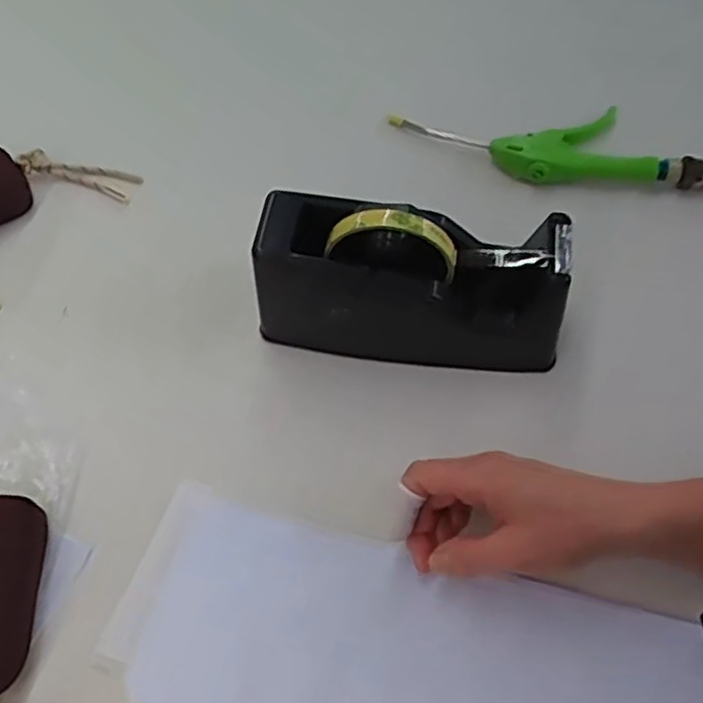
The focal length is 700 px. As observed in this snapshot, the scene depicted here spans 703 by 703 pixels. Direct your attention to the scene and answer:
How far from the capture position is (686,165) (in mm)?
536

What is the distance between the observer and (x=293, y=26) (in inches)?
29.37

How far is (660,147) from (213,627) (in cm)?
53.7

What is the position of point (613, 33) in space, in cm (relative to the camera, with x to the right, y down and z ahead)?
(16.4, -19.9, 44.1)

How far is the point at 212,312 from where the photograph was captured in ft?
1.61

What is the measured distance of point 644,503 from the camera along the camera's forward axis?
14.56 inches

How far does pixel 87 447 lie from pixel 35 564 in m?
0.08

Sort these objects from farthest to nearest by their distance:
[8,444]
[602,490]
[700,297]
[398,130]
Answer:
1. [398,130]
2. [700,297]
3. [8,444]
4. [602,490]

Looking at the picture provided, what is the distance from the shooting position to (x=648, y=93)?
0.54 metres

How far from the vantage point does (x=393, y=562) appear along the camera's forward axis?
43.2 centimetres

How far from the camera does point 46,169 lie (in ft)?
1.89

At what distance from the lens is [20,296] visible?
1.727ft

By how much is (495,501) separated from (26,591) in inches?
11.01

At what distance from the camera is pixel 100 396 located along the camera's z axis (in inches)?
18.63

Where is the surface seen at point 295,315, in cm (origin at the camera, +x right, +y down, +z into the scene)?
(-3.8, -2.4, 46.9)

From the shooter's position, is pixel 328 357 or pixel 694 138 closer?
pixel 328 357

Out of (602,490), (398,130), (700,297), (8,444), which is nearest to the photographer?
(602,490)

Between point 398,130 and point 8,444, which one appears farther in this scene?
point 398,130

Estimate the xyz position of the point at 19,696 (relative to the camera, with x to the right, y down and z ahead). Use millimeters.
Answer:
(-184, 190, 389)

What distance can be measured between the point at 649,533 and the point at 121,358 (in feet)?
1.13

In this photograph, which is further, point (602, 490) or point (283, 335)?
point (283, 335)

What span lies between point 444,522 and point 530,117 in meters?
0.33

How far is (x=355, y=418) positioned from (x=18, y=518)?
220mm
